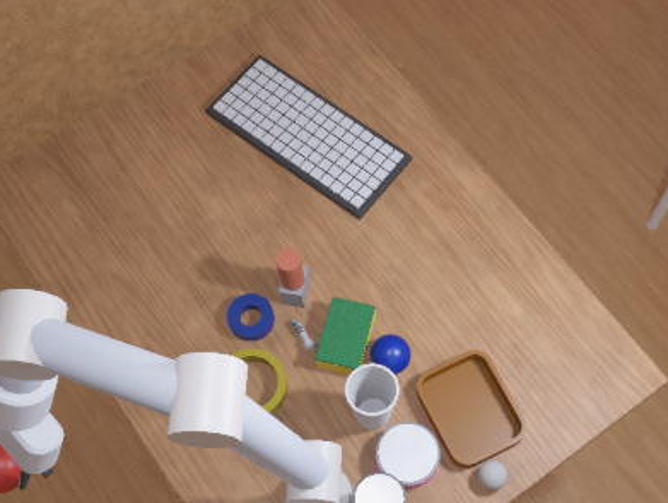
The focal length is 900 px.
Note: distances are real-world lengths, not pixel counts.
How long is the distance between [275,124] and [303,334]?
34.6 cm

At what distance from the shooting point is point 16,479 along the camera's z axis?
1032 mm

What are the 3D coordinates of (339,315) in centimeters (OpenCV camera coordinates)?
(0.7, 8.9, 124.7)

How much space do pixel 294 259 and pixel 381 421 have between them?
0.243 metres

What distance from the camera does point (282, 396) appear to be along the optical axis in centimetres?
121.6

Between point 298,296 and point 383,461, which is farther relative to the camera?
point 298,296

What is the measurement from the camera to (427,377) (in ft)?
4.003

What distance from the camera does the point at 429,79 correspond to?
2488 millimetres

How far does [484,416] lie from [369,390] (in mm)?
162

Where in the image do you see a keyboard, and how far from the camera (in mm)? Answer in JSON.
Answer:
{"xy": [310, 136], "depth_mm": 1398}

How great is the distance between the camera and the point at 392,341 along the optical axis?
120.8 cm

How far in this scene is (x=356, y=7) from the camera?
260.0 cm

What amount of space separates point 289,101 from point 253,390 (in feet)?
1.505

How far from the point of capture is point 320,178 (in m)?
1.368

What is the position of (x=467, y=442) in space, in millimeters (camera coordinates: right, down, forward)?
(180, 257, 1195)

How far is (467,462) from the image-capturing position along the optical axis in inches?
45.61
